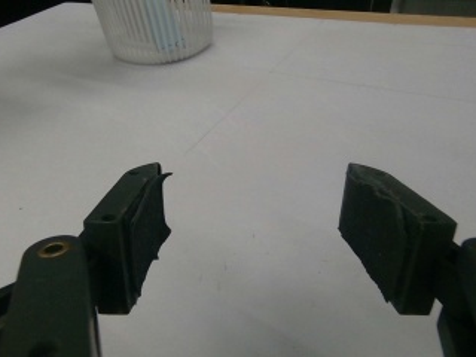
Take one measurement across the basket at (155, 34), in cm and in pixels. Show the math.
Actual size ≈ 11.4 cm
Opposite edges: (104, 32), (211, 32)
Size in pixels = 211 − 104 = 107 px
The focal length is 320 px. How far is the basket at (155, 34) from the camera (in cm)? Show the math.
Depth = focal length × actual size ÷ size in pixels = 320 × 11.4 ÷ 107 = 34.1 cm
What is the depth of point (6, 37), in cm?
48.8
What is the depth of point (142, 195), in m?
0.080
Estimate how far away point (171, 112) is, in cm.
27.2
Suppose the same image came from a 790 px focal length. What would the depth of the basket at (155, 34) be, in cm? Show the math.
Depth = focal length × actual size ÷ size in pixels = 790 × 11.4 ÷ 107 = 84.2 cm
